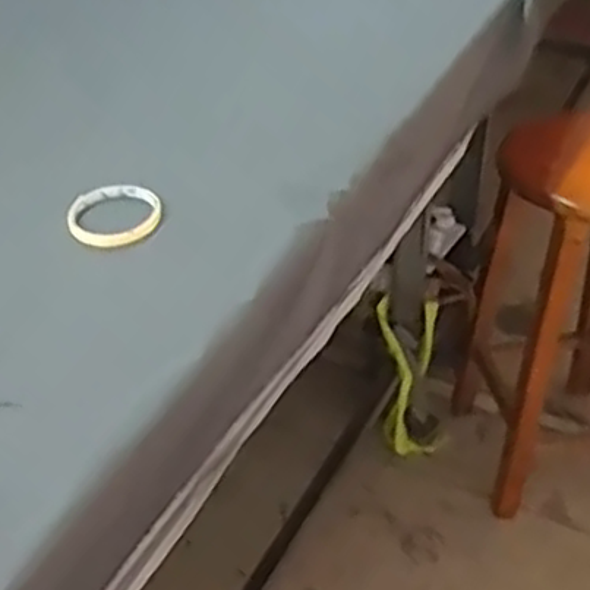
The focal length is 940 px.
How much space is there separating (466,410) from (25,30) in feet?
3.541

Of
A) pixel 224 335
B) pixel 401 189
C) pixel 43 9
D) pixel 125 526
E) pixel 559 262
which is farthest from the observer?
pixel 43 9

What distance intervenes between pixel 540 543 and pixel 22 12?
1.222 metres

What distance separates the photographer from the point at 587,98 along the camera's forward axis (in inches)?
108.89

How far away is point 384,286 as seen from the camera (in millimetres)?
1671

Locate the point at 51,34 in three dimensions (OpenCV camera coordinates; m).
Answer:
(-0.377, -0.401, 1.480)

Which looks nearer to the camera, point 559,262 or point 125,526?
point 125,526

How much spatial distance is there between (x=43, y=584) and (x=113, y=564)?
0.096 m

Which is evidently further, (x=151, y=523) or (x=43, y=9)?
(x=43, y=9)

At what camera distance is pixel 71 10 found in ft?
4.900

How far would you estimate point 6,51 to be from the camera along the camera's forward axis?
5.015 feet

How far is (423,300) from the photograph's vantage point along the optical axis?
1656 millimetres

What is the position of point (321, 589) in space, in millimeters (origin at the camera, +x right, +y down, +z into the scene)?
(45, 507, 1580)

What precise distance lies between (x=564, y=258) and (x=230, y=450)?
711mm

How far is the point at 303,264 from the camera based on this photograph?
856 mm

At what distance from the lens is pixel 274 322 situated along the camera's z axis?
835 millimetres

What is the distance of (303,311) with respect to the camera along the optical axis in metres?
0.879

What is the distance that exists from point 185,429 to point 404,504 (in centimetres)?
106.5

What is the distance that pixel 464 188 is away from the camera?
1791 mm

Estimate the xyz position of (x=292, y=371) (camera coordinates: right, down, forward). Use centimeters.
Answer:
(-0.3, 7.3, 88.7)

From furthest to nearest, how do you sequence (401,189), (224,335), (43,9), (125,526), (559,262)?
(43,9)
(559,262)
(401,189)
(224,335)
(125,526)

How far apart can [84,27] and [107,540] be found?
104.2 centimetres

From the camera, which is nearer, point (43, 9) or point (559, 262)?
point (559, 262)
